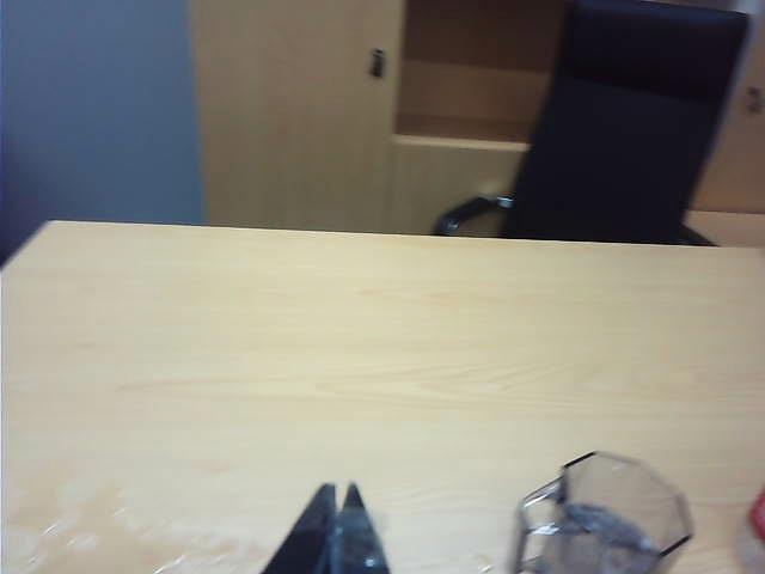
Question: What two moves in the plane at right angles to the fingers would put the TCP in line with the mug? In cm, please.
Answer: 14.9 cm to the right, 22.2 cm down

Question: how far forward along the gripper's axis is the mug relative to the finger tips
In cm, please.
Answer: 17.5 cm

